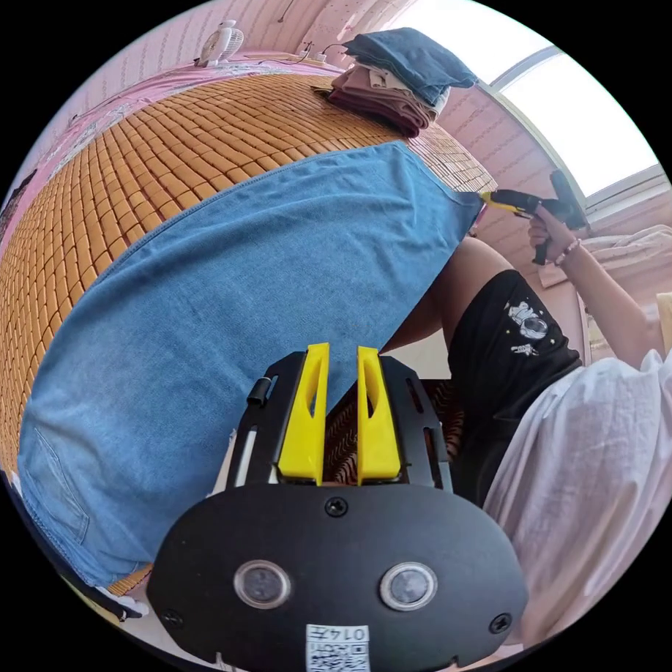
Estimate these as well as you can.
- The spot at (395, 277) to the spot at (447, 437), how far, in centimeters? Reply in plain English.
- Measured in 3D, the distance from the spot at (395, 277) to the spot at (447, 437) is 26.0 cm.
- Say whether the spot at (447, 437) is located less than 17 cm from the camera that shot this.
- no
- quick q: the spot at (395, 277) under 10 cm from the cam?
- no
